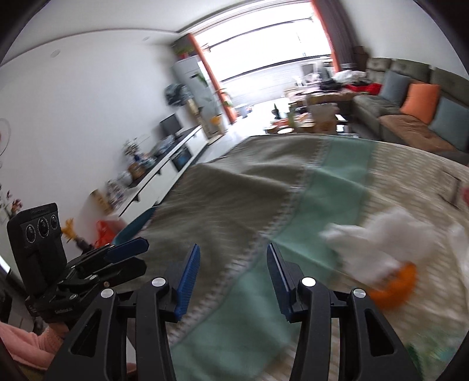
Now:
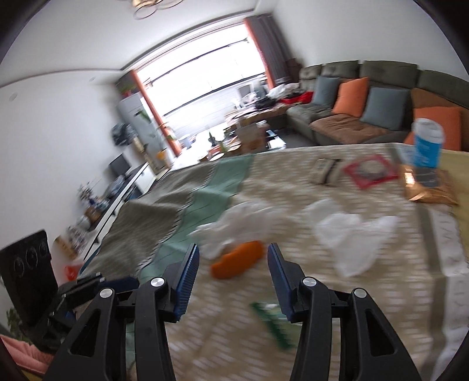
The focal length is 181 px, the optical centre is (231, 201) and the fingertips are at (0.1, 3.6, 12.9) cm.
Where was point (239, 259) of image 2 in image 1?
[403, 287]
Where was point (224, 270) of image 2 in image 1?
[388, 300]
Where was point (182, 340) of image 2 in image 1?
out of view
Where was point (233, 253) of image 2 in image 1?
[399, 281]
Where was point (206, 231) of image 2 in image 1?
[357, 239]
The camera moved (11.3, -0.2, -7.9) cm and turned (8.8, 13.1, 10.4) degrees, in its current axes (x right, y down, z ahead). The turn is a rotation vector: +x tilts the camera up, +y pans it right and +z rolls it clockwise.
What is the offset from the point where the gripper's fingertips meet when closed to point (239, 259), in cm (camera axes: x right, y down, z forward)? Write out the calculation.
Same point in image 1: (403, 287)
Lens distortion: too large to triangulate
Depth by eye ≈ 17.6 cm
Right of the camera ≈ 0.8 cm
Down from the camera ≈ 5.9 cm
From the fingertips = (right, down, depth) - fingertips = (0.8, 5.9, 17.6) - (0.1, 3.6, 12.9) = (0.7, 2.3, 4.7) cm
Between the fingers? no
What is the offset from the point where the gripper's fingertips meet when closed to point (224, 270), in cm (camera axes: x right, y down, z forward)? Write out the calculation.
Same point in image 1: (388, 300)
Lens distortion: too large to triangulate
Depth by eye ≈ 17.5 cm
Right of the camera ≈ -0.8 cm
Down from the camera ≈ 7.1 cm
From the fingertips = (right, down, depth) - fingertips = (-0.8, 7.1, 17.5) - (0.1, 3.6, 12.9) = (-0.9, 3.5, 4.6) cm
Between the fingers? no
